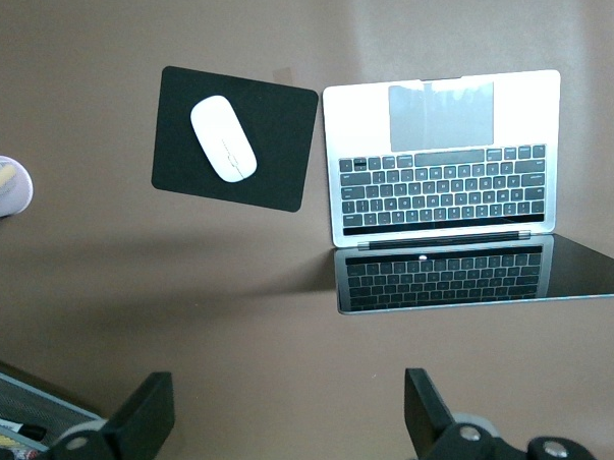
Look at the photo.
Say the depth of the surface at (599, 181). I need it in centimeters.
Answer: 51.4 centimeters
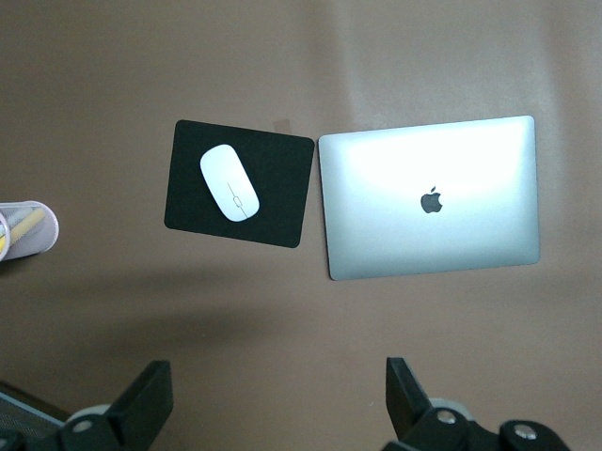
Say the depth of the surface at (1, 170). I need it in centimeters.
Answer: 54.7 centimeters
